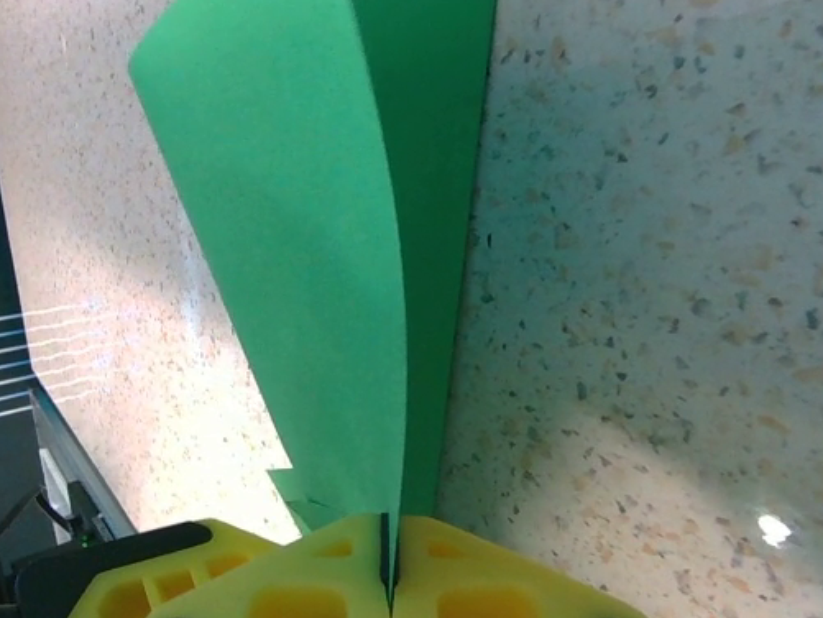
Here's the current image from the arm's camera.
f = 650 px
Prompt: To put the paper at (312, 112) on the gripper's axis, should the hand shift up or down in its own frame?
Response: The gripper should go up.

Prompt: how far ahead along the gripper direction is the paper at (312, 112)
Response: It's 4.4 cm.

